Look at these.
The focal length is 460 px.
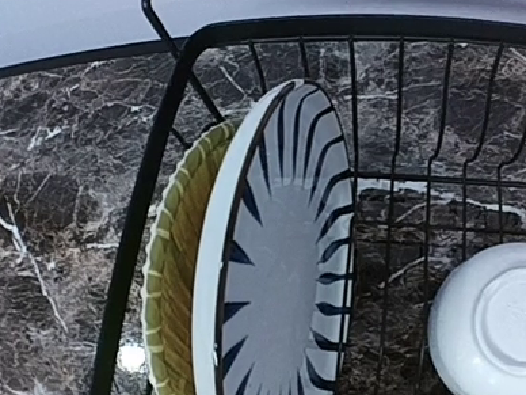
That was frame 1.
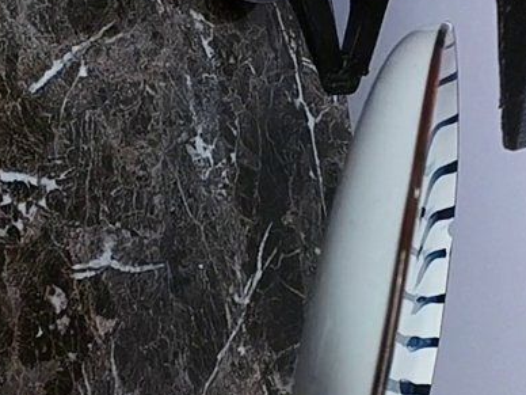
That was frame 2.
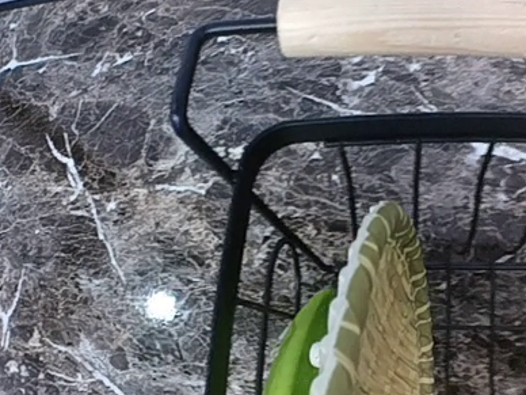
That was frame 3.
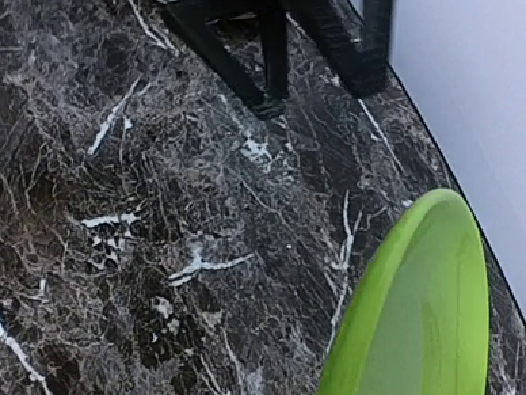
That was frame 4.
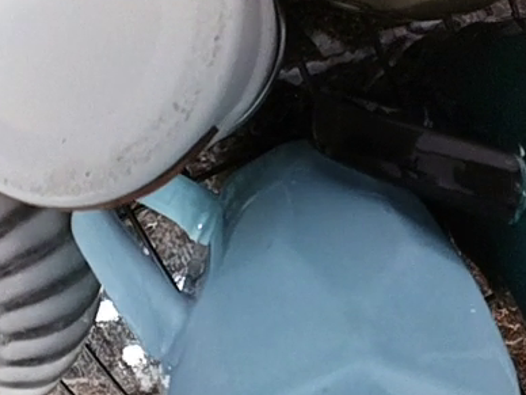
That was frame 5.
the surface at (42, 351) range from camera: 4.2 inches.
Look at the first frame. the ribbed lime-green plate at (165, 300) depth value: 6.6 inches.
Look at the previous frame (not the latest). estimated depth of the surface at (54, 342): 10.3 inches.
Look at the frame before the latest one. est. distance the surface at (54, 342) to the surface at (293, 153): 10.0 inches.
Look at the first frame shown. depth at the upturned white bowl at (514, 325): 8.5 inches.
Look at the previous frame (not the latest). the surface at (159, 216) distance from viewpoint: 13.0 inches.
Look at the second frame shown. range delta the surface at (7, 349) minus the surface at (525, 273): -8.7 inches.
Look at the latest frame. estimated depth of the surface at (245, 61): 3.1 inches.
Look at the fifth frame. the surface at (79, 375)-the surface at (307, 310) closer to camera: The surface at (307, 310).
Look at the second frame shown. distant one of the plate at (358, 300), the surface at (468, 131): The surface at (468, 131).
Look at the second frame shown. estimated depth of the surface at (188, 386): 12.2 inches.
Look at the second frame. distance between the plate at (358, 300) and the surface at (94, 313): 9.6 inches.
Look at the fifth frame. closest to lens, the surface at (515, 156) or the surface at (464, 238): The surface at (515, 156).
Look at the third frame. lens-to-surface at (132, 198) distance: 13.7 inches.
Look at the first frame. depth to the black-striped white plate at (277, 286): 8.5 inches.
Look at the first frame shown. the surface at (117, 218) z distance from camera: 15.2 inches.
